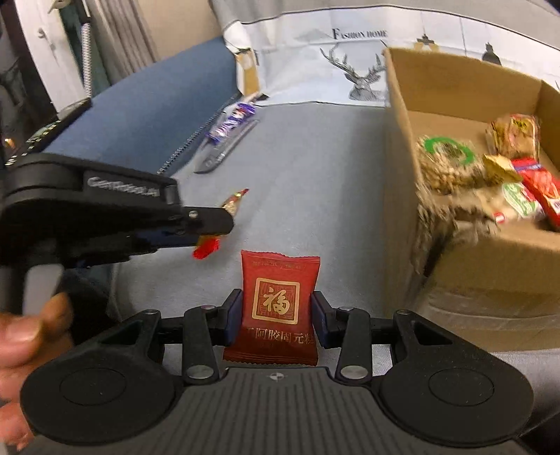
Question: Check: the box located at 455,80 nearer than 4.8 inches to camera? (Y/N)
Answer: N

Question: Work out how far the gold square emblem located at 278,301 is from the camera's viewpoint. In inches, please. A rough figure will do. Reply in plain English.
Answer: The depth of the gold square emblem located at 278,301 is 5 inches.

Question: Could you estimate how far the spot at pixel 418,125 is from the camera? In inches, please. A rough figure will do. Reply in plain English.
Answer: Measured from the camera, the spot at pixel 418,125 is 12 inches away.

Question: Determine whether the spot at pixel 235,139 is located at a distance greater than 8 inches from the camera. (Y/N)
Answer: Y

Question: Which object lies further away from the lens, the spot at pixel 266,190 or the spot at pixel 272,249? Reply in plain English.
Answer: Depth comparison of the spot at pixel 266,190 and the spot at pixel 272,249: the farther is the spot at pixel 266,190.

Question: Checking: how far is the spot at pixel 374,30 from my camera right now? In inches, please. A rough figure will do. Reply in plain English.
Answer: Measured from the camera, the spot at pixel 374,30 is 16 inches away.

Question: how far the spot at pixel 272,249 from the spot at pixel 235,139
In inches, please. A rough figure will do. Reply in plain English.
Answer: The distance separating the spot at pixel 272,249 and the spot at pixel 235,139 is roughly 9 inches.

Question: What is the direct line distance between the gold square emblem located at 278,301 and the box located at 455,80? In inches, please. A rough figure will do. Reply in plain English.
Answer: Measured in 3D, the distance from the gold square emblem located at 278,301 to the box located at 455,80 is 15 inches.

